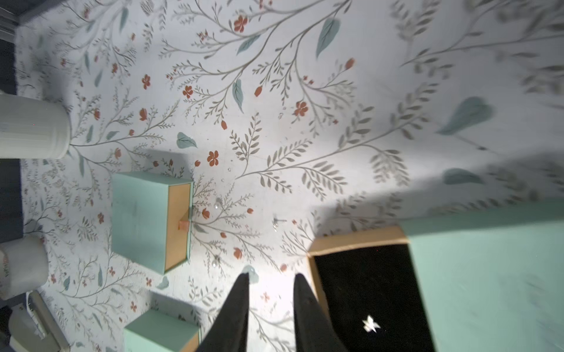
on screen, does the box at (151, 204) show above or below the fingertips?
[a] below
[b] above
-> b
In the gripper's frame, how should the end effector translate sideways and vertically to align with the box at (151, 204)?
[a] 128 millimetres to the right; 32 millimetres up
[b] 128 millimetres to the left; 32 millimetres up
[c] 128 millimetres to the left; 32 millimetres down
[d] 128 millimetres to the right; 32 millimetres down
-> c
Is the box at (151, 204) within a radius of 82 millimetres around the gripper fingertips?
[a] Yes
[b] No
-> b
